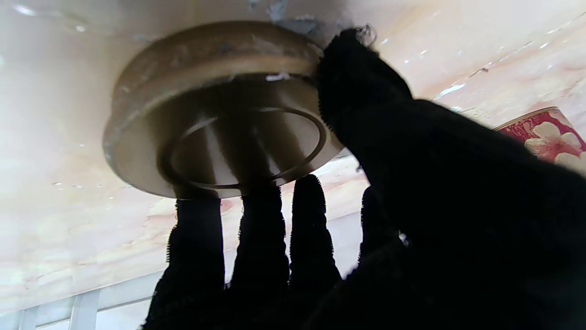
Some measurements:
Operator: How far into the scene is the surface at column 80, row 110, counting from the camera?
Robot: 3.2in
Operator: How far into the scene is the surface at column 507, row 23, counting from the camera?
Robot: 4.0in
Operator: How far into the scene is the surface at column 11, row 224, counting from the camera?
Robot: 5.1in
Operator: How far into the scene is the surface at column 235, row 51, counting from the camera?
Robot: 2.5in
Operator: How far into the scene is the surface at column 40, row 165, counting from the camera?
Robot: 3.8in
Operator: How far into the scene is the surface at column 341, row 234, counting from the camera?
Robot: 18.7in
